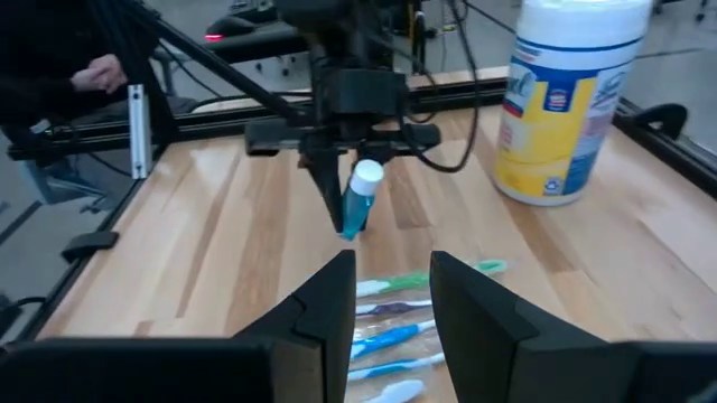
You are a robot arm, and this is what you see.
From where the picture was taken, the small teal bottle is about 11.3 in away.
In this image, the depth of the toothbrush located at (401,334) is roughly 12.2 in.
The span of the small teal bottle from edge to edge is 1.0 in.
